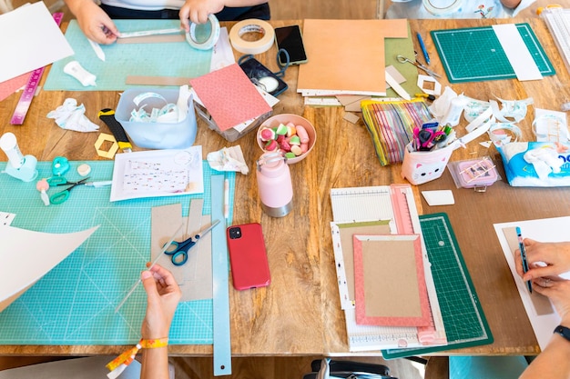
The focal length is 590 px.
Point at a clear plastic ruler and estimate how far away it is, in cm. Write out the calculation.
Location: (220, 283)
Opposite edges: (217, 175), (222, 374)
Size in pixels = √((222 − 217)² + (374 − 175)²) = 199 px
True size ≈ 43.5 cm
Distance = focal length × true size / size in pixels = 590 × 43.5 / 199 = 129.0 cm
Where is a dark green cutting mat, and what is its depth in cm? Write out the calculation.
Location: (449, 292)
Opposite edges: (440, 214), (456, 348)
Size in pixels = √((456 − 440)² + (348 − 214)²) = 135 px
True size ≈ 29.6 cm
Distance = focal length × true size / size in pixels = 590 × 29.6 / 135 = 129.4 cm
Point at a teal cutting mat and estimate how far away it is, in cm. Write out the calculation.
Location: (127, 58)
Opposite edges: (51, 67), (211, 51)
Size in pixels = √((211 − 51)² + (67 − 51)²) = 161 px
True size ≈ 45.0 cm
Distance = focal length × true size / size in pixels = 590 × 45.0 / 161 = 164.9 cm
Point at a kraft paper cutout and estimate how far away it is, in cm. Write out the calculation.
Location: (347, 54)
Opposite edges: (299, 70), (407, 35)
Size in pixels = √((407 − 299)² + (70 − 35)²) = 114 px
True size ≈ 31.5 cm
Distance = focal length × true size / size in pixels = 590 × 31.5 / 114 = 163.0 cm
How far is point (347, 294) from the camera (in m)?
1.28
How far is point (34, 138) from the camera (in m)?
1.52
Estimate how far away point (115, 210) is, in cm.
141.5
